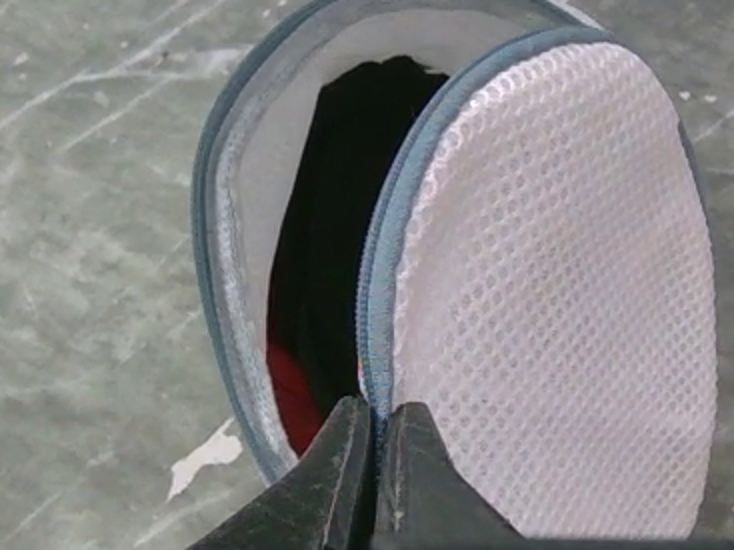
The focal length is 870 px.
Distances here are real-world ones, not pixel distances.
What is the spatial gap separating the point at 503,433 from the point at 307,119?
0.314 ft

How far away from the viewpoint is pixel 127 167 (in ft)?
1.268

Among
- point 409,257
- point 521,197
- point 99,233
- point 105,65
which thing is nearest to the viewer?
point 409,257

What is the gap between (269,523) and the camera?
0.090 m

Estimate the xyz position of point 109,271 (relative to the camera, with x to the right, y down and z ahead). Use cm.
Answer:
(-10.7, -0.1, 36.9)

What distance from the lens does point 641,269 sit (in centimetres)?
20.1

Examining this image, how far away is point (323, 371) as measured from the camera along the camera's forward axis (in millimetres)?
206

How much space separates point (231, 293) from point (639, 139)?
0.100 m

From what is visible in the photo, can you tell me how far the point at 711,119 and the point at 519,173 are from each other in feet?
0.749

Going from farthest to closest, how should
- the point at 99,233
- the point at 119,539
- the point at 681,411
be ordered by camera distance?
the point at 99,233 → the point at 119,539 → the point at 681,411

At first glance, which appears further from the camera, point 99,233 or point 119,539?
point 99,233

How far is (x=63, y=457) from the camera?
1.121ft

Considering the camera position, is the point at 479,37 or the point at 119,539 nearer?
the point at 479,37

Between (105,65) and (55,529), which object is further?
(105,65)

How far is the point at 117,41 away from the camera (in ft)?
1.354

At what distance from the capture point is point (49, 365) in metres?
0.357

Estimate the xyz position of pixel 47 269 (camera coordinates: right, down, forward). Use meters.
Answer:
(-0.134, -0.002, 0.373)

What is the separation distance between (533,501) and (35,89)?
0.329m

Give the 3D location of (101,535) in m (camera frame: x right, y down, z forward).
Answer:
(-0.100, 0.098, 0.328)

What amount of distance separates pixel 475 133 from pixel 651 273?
2.87 inches

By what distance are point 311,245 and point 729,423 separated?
0.613ft

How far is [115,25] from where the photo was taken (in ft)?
1.365

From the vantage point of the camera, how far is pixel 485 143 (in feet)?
0.520
